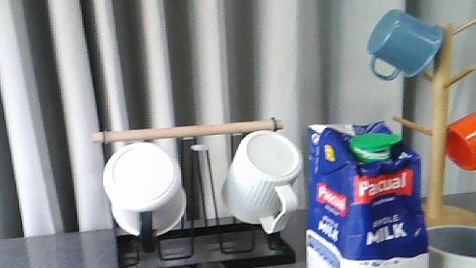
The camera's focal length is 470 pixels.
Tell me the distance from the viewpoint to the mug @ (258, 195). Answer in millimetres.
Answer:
Looks like 543 mm.
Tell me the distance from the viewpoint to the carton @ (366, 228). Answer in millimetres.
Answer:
Looks like 334 mm.
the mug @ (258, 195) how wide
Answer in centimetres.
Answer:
I'd say 8.2 cm.
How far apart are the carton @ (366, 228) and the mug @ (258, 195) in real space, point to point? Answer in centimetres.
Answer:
Just about 21.6 cm.
